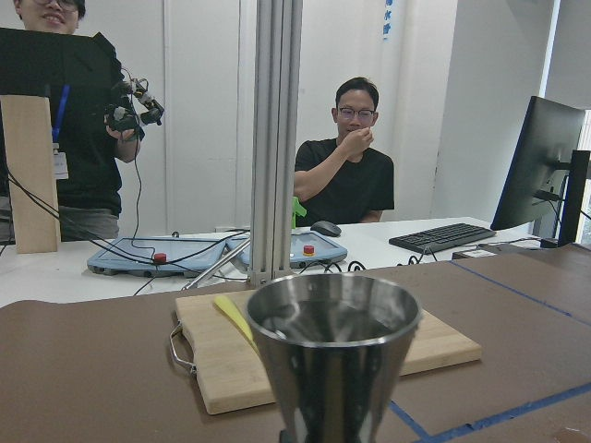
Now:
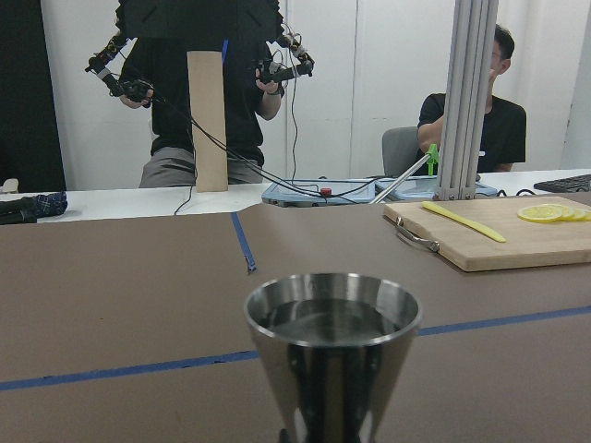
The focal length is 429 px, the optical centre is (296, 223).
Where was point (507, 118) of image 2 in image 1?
[375, 168]
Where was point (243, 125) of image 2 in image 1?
[92, 171]
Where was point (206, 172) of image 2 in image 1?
[28, 230]
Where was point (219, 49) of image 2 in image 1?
[41, 94]
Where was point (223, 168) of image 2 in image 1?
[52, 226]
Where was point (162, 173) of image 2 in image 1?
out of view
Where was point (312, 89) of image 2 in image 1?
[194, 128]
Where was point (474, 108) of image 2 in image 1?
[279, 189]
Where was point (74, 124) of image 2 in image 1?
out of view
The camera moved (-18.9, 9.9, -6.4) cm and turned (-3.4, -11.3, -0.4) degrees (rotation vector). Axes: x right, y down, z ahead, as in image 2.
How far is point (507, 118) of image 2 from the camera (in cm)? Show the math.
Match in image 1: (375, 168)
Lens distortion: small
Corrected for the turn = (375, 168) rotated by (3.4, 11.3, 0.4) degrees = (469, 139)
Disparity in x = 469 - 507 = -38 px
Pixels from centre = 469 - 296 = 173 px
Depth = (focal length × move right - pixels from centre × move ahead) / disparity = (429 × (-18.9) - 173 × (-6.4)) / (-38) = (-8108.1 - (-1107.2)) / (-38) = -7000.9 / (-38) = 184.2 cm
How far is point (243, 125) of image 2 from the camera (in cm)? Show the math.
Match in image 1: (92, 171)
Lens distortion: small
Corrected for the turn = (92, 171) rotated by (3.4, 11.3, 0.4) degrees = (187, 148)
Disparity in x = 187 - 243 = -56 px
Pixels from centre = 187 - 296 = -109 px
Depth = (focal length × move right - pixels from centre × move ahead) / disparity = (429 × (-18.9) - (-109) × (-6.4)) / (-56) = (-8108.1 - 697.6) / (-56) = -8805.7 / (-56) = 157.2 cm
